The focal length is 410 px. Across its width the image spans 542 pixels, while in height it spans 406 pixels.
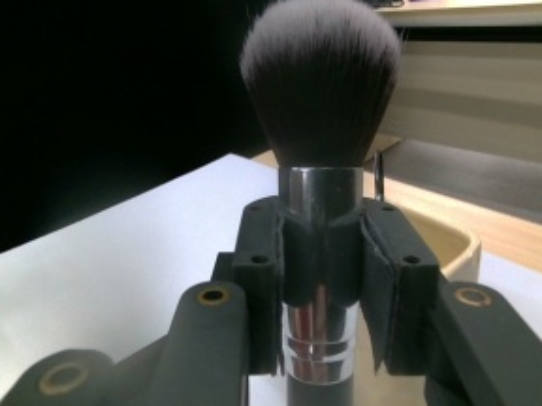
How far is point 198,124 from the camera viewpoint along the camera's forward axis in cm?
143.8

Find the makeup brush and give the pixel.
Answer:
[318,151]

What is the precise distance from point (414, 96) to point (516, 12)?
480 millimetres

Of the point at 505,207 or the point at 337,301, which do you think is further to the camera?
the point at 505,207

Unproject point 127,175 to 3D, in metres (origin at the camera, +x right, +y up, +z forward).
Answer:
(-0.463, 0.088, 1.330)

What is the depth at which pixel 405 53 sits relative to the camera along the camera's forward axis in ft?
4.942

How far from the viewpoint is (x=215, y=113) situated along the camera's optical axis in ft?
4.816

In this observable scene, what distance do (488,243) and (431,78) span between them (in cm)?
122.8

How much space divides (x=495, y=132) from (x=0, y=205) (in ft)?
5.090

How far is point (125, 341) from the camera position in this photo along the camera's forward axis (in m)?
0.343

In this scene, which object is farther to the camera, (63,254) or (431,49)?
(431,49)

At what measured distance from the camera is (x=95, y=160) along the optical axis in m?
1.259

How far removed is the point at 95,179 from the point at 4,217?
0.851 feet

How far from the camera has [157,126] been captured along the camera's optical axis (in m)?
1.349

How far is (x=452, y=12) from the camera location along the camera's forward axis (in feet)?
4.121

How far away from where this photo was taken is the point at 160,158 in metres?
1.385

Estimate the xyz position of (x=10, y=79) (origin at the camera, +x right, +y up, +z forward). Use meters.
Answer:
(-0.682, 0.323, 1.083)

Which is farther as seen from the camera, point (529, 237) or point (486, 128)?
point (486, 128)
